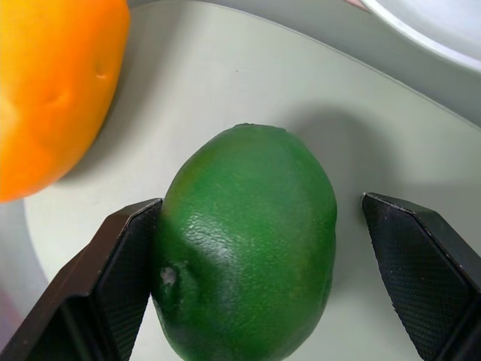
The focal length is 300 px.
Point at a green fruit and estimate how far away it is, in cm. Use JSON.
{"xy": [243, 255], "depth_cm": 6.6}
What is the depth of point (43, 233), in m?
0.157
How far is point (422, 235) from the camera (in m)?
0.070
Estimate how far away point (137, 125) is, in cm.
14.1
